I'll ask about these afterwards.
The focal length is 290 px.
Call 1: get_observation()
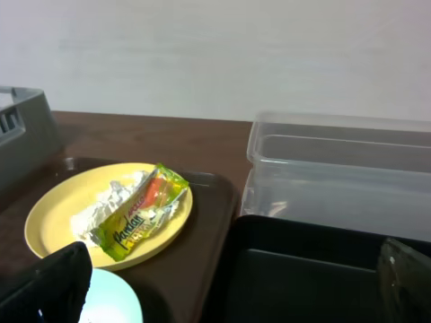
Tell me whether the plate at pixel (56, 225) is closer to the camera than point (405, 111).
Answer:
Yes.
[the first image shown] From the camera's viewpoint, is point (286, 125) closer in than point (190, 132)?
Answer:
Yes.
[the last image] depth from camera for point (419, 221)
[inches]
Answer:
13.1 inches.
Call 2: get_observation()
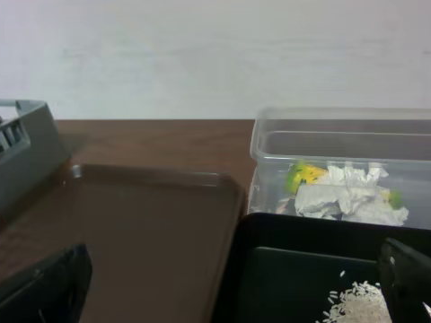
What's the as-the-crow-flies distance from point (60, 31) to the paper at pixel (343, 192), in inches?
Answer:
23.6 inches.
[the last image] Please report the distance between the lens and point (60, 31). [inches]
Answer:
23.1 inches.
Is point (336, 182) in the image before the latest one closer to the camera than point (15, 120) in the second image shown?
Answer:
Yes.
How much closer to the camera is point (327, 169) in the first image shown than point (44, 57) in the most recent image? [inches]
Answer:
10.8 inches.
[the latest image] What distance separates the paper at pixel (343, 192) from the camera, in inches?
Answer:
12.6 inches.
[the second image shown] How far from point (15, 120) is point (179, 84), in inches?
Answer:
11.6 inches.
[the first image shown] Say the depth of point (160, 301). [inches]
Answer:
10.4 inches.
